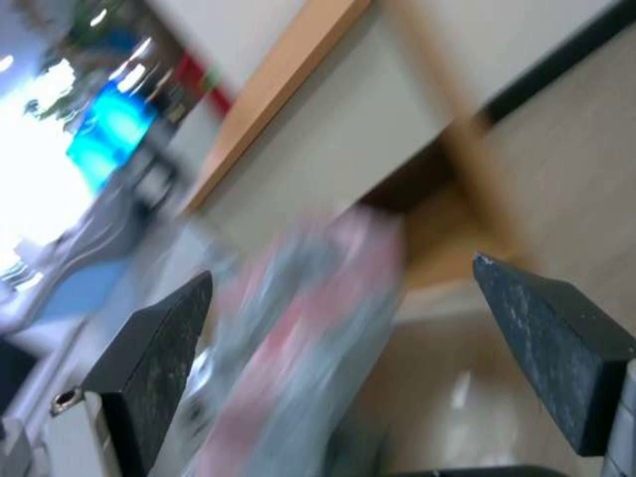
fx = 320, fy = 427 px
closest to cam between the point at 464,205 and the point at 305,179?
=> the point at 305,179
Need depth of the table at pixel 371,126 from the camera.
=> 434 mm
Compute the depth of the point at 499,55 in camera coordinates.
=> 718 mm
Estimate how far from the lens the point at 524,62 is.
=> 725 mm
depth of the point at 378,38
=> 368 mm
